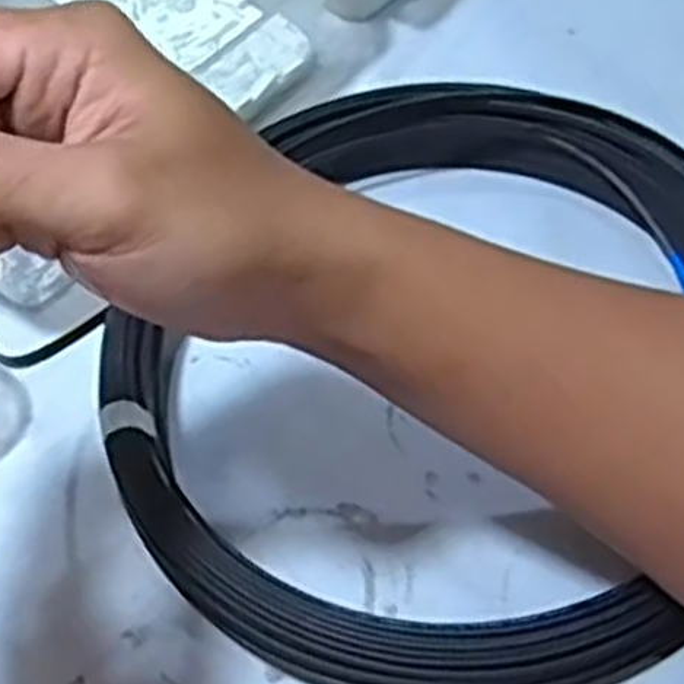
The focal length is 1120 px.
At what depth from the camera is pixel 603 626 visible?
0.384 metres

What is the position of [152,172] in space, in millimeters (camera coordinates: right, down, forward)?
(-45, -40, 273)

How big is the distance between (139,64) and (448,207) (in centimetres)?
27.3

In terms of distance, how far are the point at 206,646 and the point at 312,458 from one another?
0.292 ft

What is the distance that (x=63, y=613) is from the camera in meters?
0.446

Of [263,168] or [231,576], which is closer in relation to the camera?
[263,168]

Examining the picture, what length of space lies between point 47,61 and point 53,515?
0.790 ft

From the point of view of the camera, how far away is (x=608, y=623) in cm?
38.3

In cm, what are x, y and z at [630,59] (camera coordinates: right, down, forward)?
(14.9, -14.5, 58.1)

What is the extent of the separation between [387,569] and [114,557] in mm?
111

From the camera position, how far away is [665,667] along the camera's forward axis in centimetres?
41.1

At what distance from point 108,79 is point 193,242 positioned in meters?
0.046

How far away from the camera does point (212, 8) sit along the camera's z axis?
0.595 meters

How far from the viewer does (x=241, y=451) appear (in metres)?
0.474

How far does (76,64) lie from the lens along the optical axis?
28.4 centimetres

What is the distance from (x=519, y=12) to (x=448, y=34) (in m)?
0.041

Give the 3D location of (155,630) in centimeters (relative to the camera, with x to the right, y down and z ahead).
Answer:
(-7.3, 11.3, 43.8)

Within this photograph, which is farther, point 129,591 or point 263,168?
point 129,591

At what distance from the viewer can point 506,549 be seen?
1.458 feet

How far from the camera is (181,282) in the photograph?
279mm
